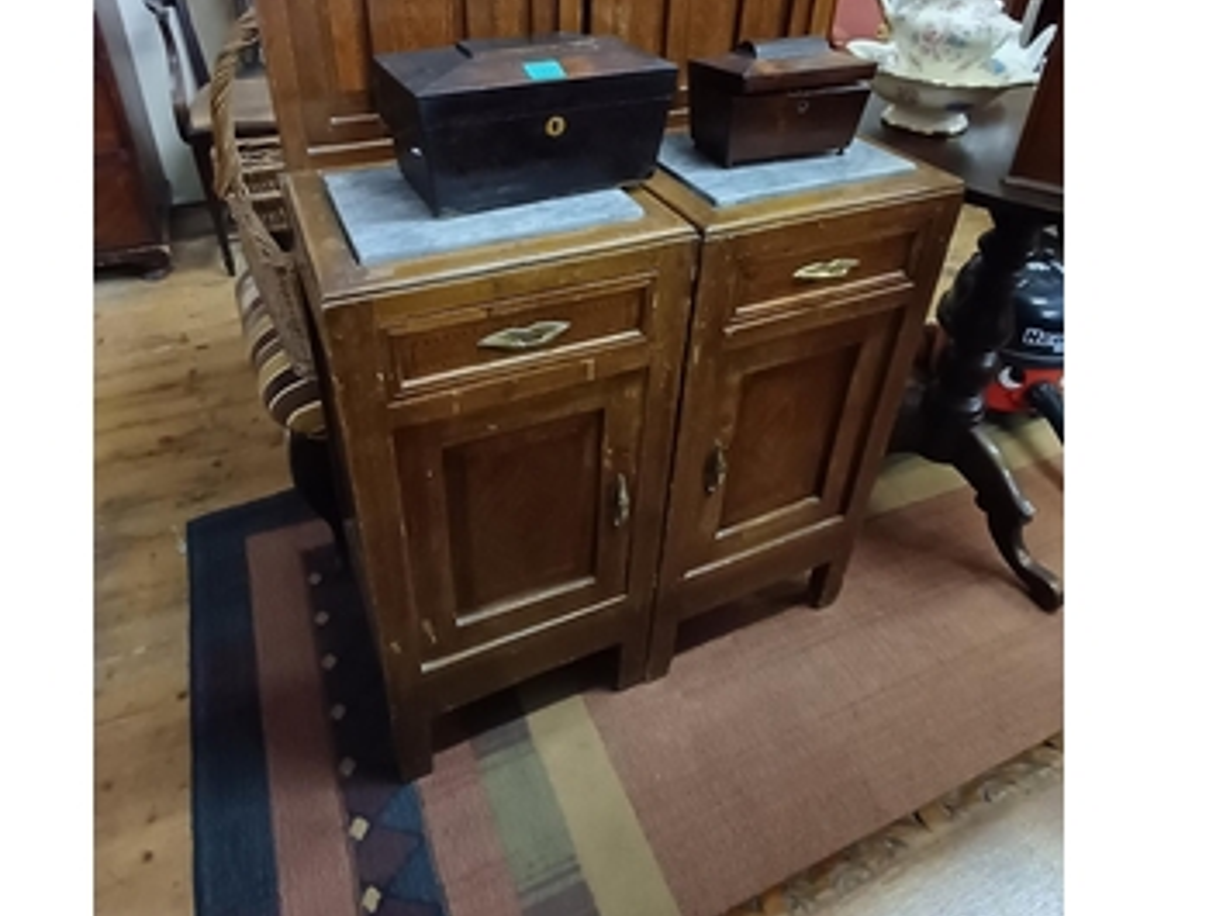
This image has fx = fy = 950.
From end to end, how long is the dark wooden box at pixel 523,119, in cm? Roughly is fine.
Somewhere around 29 centimeters.

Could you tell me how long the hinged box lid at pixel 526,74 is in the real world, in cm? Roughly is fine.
I'd say 30 centimeters.

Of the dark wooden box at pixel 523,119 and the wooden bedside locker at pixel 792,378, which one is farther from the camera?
The wooden bedside locker, it's more distant.

